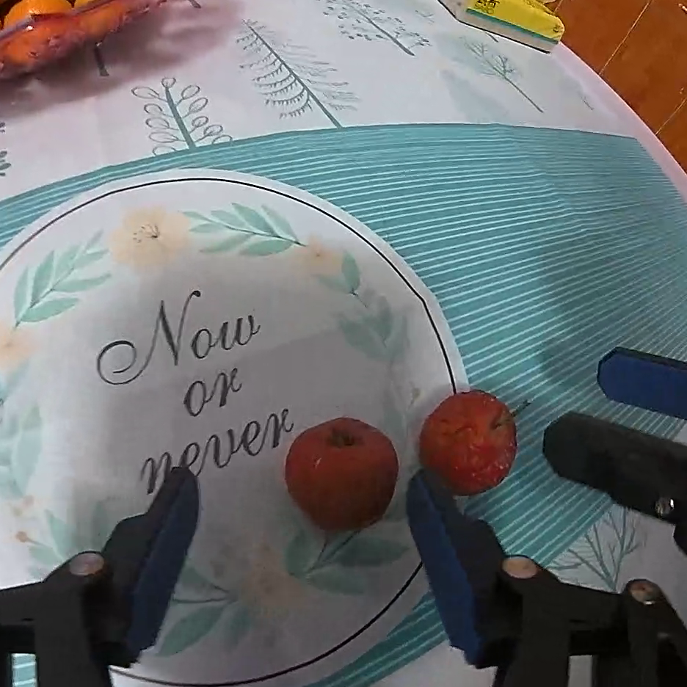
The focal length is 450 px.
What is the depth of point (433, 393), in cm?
16.6
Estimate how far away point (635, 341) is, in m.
0.205
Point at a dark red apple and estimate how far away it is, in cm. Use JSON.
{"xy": [342, 464], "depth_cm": 12.0}
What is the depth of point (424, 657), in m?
0.125
